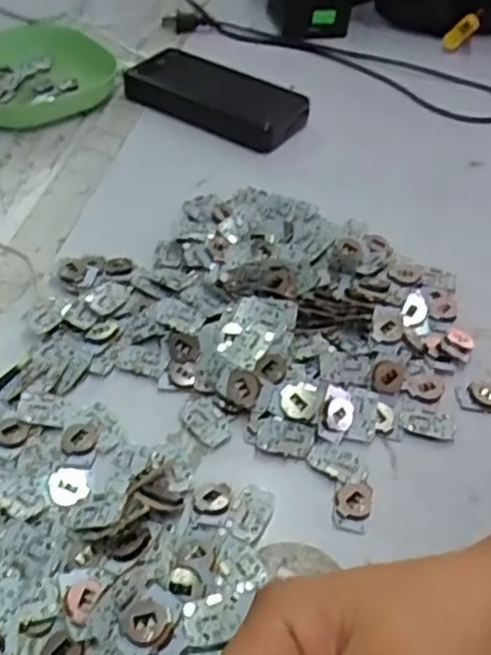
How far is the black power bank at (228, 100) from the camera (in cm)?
60.1
